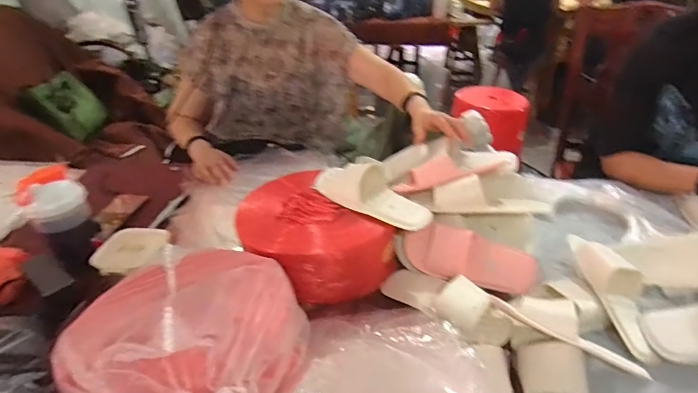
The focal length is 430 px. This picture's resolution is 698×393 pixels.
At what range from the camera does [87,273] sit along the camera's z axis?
30.44 inches

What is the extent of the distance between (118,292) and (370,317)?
374 mm

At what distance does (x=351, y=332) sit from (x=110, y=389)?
334 millimetres

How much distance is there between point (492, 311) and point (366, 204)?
10.82 inches

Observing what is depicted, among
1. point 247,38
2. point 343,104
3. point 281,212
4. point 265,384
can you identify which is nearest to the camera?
point 265,384

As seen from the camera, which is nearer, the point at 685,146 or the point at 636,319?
the point at 636,319

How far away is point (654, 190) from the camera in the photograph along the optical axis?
88.7 cm

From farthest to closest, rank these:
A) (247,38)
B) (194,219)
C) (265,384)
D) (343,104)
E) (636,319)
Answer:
1. (343,104)
2. (247,38)
3. (194,219)
4. (636,319)
5. (265,384)

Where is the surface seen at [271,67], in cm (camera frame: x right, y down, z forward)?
(-19.8, -33.4, 116.8)

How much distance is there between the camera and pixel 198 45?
1.114 m

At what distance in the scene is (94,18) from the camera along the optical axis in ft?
7.931

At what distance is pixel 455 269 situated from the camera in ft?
2.360

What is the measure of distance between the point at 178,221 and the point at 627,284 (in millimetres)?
858

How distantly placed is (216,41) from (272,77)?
0.509 ft

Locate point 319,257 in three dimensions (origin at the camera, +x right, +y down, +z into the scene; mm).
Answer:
(-49, 105, 737)

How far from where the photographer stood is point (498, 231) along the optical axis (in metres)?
0.815

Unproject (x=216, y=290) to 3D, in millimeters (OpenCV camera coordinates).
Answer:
(-170, 122, 565)

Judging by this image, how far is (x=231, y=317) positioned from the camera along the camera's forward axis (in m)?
0.536

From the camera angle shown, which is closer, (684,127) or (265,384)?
(265,384)

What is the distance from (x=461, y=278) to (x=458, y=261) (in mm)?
64

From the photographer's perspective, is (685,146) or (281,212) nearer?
(281,212)

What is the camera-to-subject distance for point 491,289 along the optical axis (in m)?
0.728

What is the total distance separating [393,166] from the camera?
91.9 cm
